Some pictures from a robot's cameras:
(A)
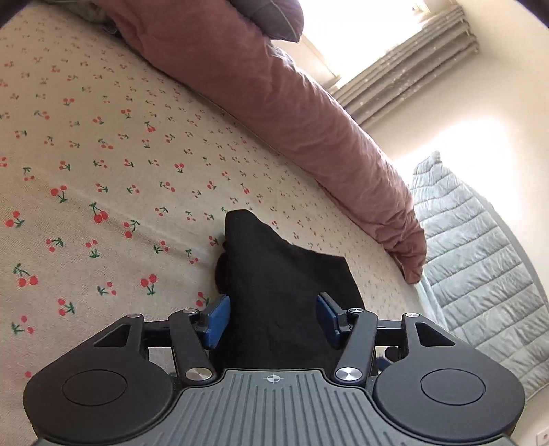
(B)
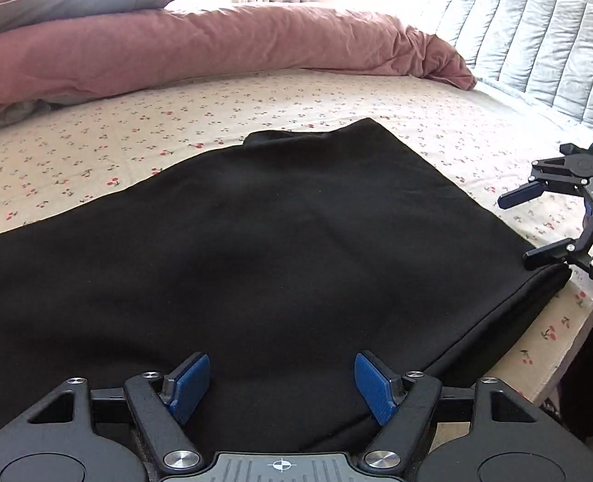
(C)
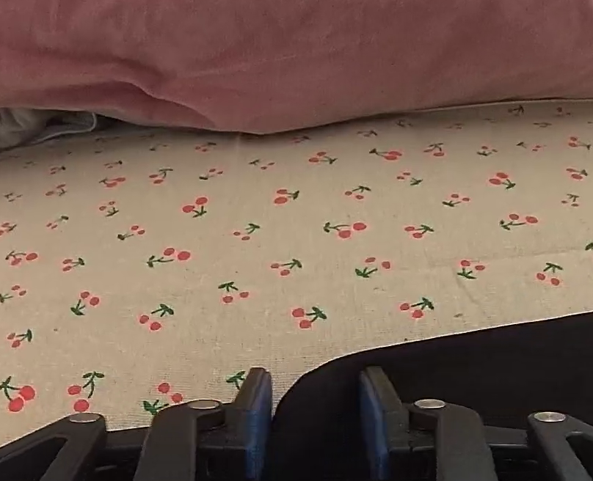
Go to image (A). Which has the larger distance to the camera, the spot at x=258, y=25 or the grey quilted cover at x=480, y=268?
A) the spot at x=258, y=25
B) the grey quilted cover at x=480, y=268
B
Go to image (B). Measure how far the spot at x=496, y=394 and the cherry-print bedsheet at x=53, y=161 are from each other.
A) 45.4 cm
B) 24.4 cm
A
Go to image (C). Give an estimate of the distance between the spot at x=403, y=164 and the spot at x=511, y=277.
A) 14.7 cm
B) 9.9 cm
B
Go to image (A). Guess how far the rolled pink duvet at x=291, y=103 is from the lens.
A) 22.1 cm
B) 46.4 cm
B
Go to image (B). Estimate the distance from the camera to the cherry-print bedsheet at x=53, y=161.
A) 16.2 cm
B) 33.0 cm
B
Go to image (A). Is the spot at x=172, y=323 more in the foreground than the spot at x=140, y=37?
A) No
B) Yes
B
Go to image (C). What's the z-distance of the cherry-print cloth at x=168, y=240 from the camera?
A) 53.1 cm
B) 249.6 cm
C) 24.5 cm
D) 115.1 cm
C
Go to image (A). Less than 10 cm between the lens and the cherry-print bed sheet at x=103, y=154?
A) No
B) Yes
A
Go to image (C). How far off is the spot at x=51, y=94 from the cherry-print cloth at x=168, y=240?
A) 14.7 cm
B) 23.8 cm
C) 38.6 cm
A
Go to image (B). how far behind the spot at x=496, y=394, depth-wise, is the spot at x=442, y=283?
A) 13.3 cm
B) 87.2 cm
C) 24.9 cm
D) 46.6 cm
A
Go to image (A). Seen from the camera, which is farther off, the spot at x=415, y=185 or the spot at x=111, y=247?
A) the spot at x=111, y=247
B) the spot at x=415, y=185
B
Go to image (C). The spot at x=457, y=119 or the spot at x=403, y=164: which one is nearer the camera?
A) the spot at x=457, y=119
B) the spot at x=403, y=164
B
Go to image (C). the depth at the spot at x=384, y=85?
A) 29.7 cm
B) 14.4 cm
A
